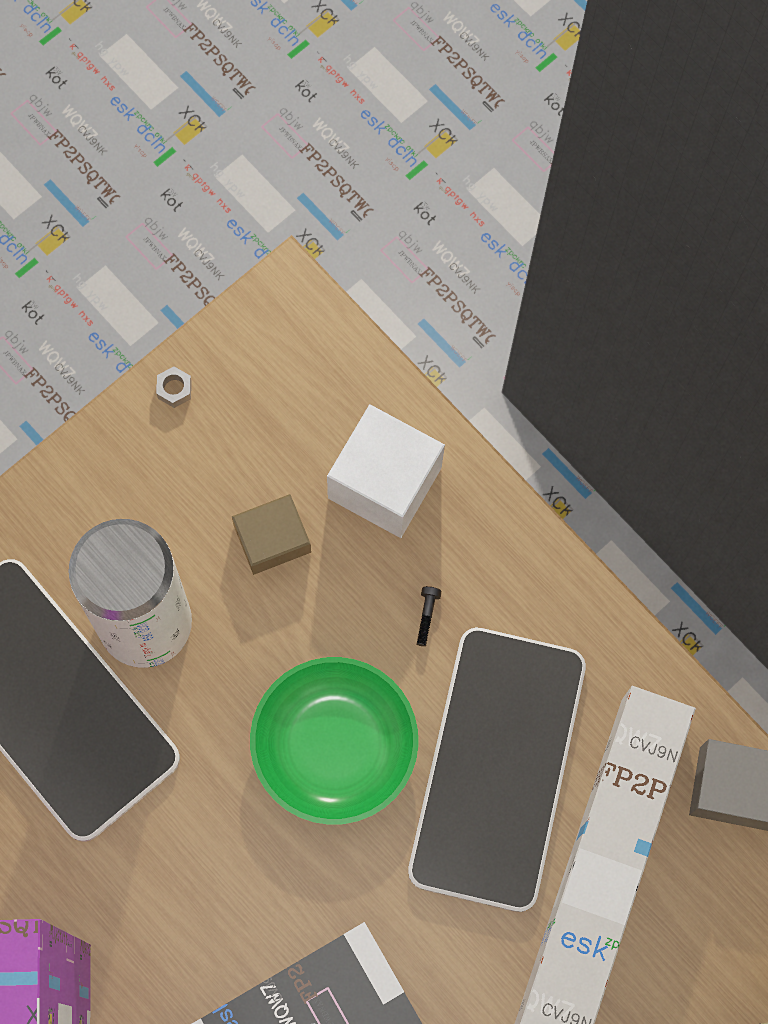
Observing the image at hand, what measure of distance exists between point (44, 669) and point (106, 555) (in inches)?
5.47

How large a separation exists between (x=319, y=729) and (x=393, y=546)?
0.114 m

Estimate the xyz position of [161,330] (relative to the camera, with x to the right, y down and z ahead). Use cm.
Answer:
(-22.6, -18.4, 212.4)

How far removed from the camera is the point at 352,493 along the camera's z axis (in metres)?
1.163

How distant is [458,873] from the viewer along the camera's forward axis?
3.745 ft

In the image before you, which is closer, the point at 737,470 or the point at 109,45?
the point at 737,470

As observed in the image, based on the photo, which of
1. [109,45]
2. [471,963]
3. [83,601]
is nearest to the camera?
[83,601]

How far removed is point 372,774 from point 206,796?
9.3cm

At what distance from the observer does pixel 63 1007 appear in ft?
3.352

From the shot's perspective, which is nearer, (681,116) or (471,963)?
(471,963)

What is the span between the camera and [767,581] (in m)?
1.858

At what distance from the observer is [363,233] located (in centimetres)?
215.5

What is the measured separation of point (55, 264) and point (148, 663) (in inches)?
41.59

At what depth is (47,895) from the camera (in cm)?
114.3

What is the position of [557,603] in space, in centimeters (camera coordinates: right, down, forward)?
(9.9, 5.2, 119.0)

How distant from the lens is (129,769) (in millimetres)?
1154

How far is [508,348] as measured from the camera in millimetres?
2125
